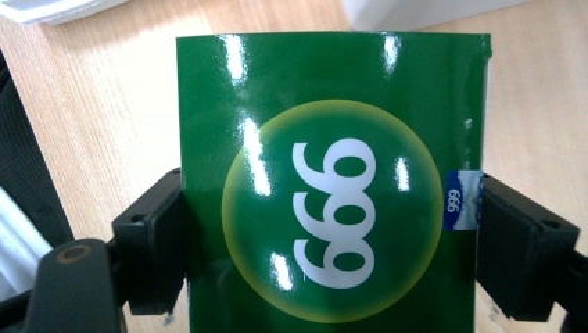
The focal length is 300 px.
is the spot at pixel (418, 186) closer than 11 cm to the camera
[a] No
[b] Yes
[b]

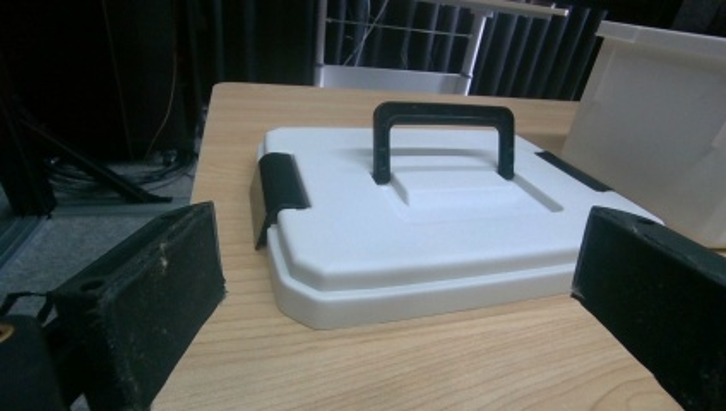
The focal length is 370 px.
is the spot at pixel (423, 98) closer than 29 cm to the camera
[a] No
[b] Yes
[a]

